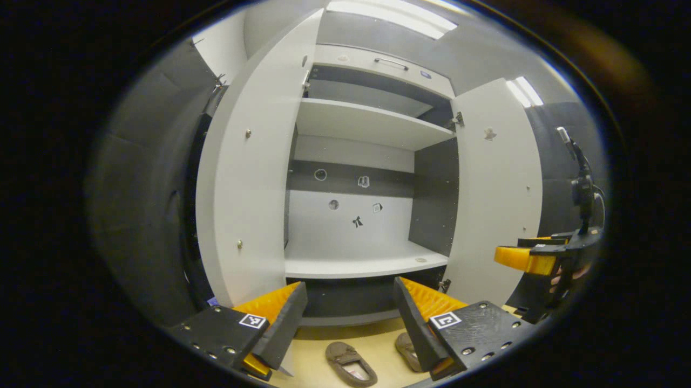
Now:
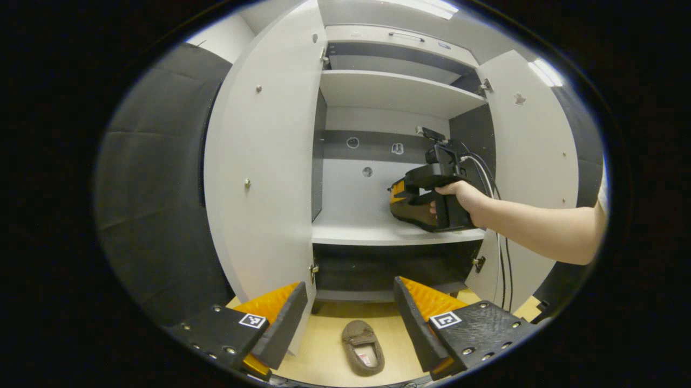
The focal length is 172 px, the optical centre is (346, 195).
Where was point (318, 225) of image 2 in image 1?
[289, 259]
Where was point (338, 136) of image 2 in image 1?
[306, 167]
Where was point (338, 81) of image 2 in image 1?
[314, 110]
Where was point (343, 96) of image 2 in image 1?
[315, 125]
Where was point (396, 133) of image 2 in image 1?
[363, 166]
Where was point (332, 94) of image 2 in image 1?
[306, 122]
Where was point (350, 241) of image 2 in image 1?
[323, 275]
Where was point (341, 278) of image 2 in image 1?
[313, 307]
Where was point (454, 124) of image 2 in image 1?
[419, 156]
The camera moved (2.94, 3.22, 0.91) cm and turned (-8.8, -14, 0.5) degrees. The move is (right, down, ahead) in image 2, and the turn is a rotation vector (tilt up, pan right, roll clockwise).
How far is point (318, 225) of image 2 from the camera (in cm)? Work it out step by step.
Match in image 1: (289, 259)
Lens distortion: too large to triangulate
Estimated depth ~ 44.5 cm
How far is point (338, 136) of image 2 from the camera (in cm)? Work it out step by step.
Match in image 1: (306, 167)
Lens distortion: too large to triangulate
Estimated depth ~ 53.9 cm
